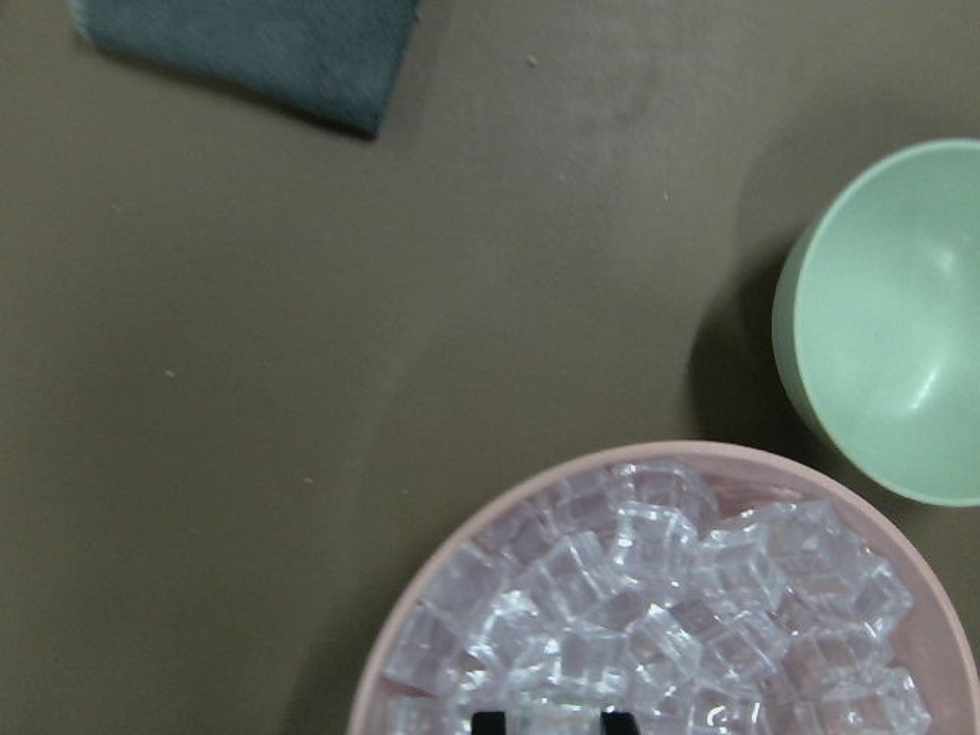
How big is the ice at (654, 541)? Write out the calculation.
True span ≈ 2.8 cm
Edges: (645, 586), (661, 507)
Apparent span = √((661 − 645)² + (586 − 507)²) = 81 px
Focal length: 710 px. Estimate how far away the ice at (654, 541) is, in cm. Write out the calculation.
Distance from the camera = focal length × true span / apparent span = 710 × 2.8 / 81 = 24.5 cm
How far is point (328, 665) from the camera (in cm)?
29.4
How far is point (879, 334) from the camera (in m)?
0.313
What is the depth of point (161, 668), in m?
0.287
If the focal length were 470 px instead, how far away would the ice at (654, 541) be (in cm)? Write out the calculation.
Distance from the camera = focal length × true span / apparent span = 470 × 2.8 / 81 = 16.2 cm
